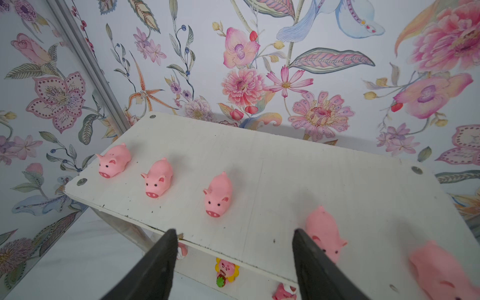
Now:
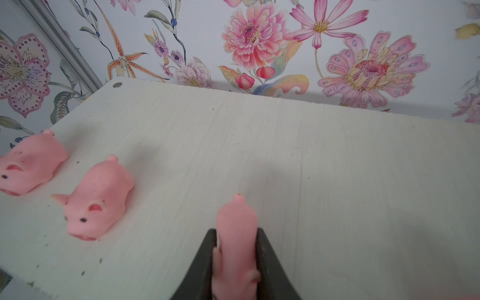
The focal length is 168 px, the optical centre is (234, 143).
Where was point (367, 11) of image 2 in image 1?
[312, 79]
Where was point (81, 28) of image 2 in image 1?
[115, 69]
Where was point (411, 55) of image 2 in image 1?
[343, 106]
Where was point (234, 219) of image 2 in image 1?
[226, 183]
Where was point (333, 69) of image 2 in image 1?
[296, 111]
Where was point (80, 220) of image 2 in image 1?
[154, 185]
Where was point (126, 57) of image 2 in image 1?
[147, 91]
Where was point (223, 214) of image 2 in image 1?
[221, 181]
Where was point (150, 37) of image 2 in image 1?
[168, 80]
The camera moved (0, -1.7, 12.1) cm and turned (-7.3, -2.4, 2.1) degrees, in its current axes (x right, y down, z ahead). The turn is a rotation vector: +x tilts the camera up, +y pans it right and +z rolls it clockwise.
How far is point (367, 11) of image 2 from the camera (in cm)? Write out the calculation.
Same point in image 1: (312, 79)
Lens distortion: small, but non-square pixels can throw off triangulation
Estimated depth ≈ 24.2 cm
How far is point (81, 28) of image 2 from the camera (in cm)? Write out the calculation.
Same point in image 1: (115, 69)
Lens distortion: small, but non-square pixels can throw off triangulation
Estimated depth ≈ 40.7 cm
